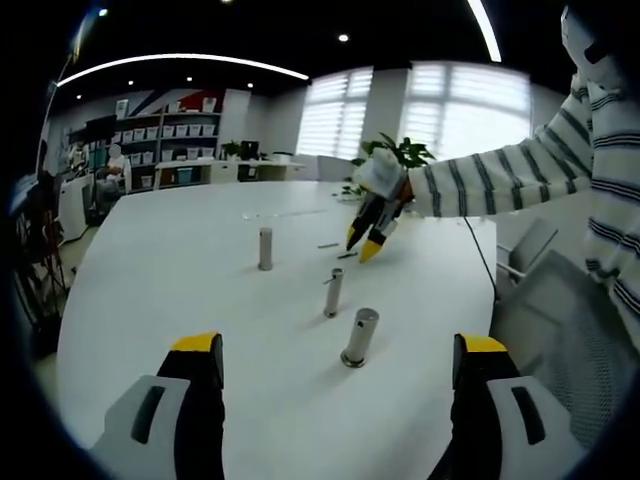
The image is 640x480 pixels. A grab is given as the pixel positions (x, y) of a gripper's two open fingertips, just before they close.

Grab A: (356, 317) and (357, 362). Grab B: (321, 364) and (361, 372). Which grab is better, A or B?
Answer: A

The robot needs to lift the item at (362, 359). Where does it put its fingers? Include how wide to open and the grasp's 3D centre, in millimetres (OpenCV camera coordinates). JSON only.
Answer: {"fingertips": [[327, 337], [388, 339]], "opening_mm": 58, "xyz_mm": [22, 86, 181]}

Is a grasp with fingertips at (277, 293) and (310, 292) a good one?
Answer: No

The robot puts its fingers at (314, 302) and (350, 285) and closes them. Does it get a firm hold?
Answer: Yes

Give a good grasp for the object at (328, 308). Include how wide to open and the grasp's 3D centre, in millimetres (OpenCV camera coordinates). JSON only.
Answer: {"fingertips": [[318, 286], [348, 299]], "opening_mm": 40, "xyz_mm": [-2, 56, 243]}

